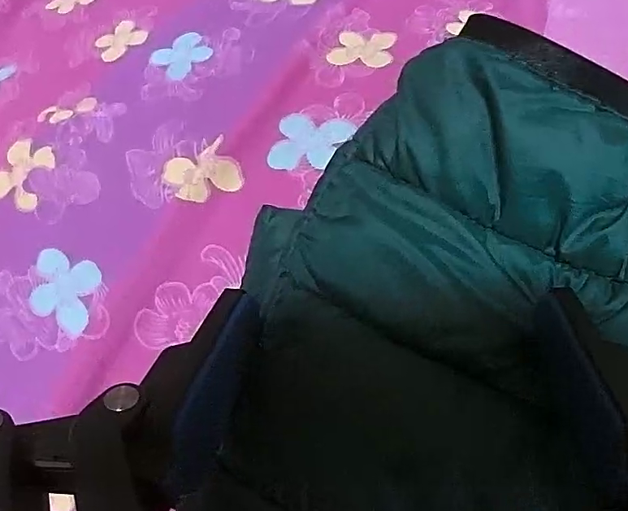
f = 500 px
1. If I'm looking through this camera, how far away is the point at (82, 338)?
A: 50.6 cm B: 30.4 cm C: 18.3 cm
C: 18.3 cm
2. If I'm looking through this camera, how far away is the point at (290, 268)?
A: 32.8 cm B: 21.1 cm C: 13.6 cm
C: 13.6 cm
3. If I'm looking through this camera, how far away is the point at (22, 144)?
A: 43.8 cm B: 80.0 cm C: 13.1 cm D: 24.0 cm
D: 24.0 cm
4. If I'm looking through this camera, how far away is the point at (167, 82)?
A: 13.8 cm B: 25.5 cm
B: 25.5 cm
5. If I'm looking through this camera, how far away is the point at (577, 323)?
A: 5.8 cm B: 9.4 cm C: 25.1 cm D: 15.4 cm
B: 9.4 cm
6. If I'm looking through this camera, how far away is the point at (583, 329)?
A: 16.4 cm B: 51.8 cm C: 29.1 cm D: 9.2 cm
D: 9.2 cm
